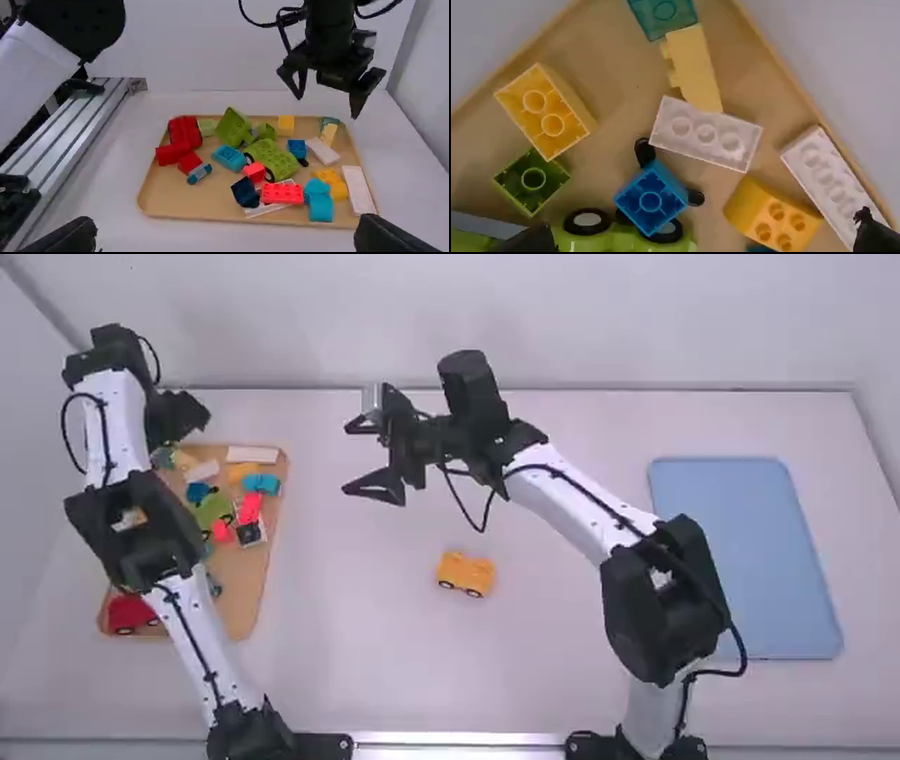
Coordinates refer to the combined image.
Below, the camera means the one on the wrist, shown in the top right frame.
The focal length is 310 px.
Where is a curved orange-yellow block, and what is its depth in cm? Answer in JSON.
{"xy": [773, 216], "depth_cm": 19.9}
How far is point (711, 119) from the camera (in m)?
0.190
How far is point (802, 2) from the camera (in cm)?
19.4
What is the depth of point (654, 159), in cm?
19.8
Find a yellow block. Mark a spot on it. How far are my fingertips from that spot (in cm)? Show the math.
Where the fingertips would meet: pixel (706, 237), depth ~ 9.5 cm
Yellow block: pixel (548, 111), depth ~ 17.7 cm
Ahead = object depth - fingertip depth = 17.7 - 9.5 = 8.2 cm
Right of the fingertips ~ -9.0 cm
Down from the fingertips ~ -4.3 cm
Total distance = sqrt(ahead**2 + right**2 + down**2) = sqrt(8.2**2 + (-9.0)**2 + (-4.3)**2) = 12.9 cm
